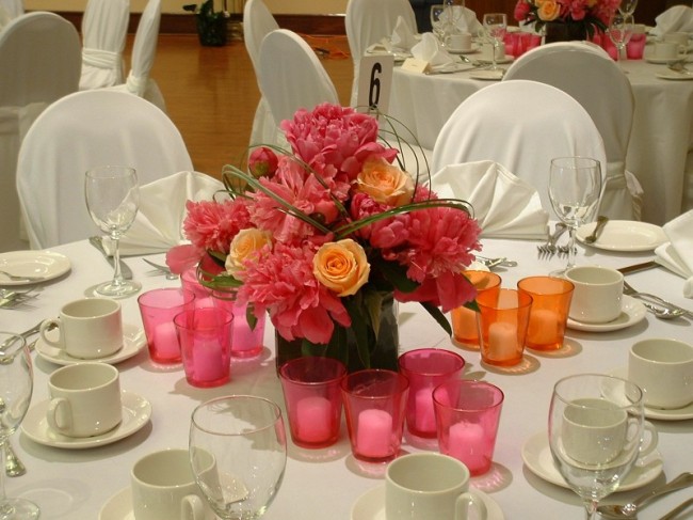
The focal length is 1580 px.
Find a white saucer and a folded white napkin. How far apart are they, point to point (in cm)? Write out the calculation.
White saucer: at (552, 475), depth ≈ 178.8 cm
Folded white napkin: at (164, 213), depth ≈ 256.8 cm
Offset in the image plane ≈ 61.7 cm
Depth offset = 256.8 - 178.8 = 78.0 cm
Distance = √(offset in the image plane² + depth offset²) = √(61.7² + 78.0²) = 99.5 cm
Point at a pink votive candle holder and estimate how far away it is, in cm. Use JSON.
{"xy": [468, 422], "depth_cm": 179.3}
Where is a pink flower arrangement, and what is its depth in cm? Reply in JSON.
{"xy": [329, 232], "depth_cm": 186.1}
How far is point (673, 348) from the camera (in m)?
1.993
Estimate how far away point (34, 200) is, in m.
2.973
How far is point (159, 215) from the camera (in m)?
2.566
